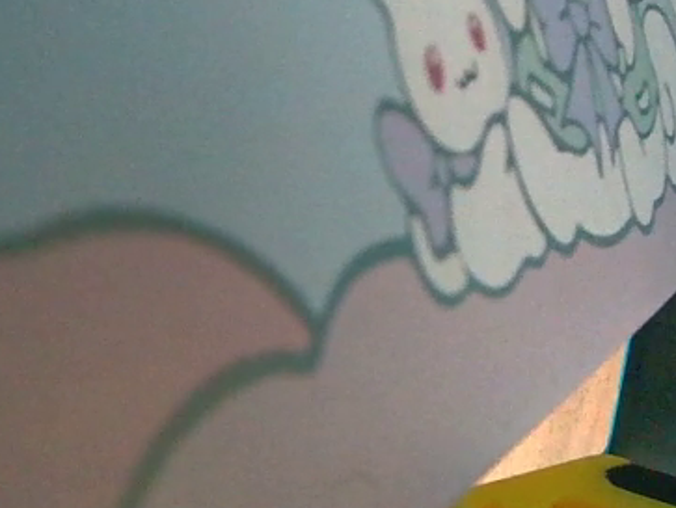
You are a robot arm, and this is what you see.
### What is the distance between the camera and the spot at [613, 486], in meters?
Around 0.116 meters.

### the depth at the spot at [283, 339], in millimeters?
It's 53 millimeters away.

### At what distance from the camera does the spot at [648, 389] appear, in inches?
About 25.7 inches from the camera.

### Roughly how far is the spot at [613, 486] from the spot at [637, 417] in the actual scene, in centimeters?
Roughly 59.9 centimeters in a straight line.

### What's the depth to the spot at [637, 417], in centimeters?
Roughly 66.0 centimeters.

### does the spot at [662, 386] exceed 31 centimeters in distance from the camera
Yes

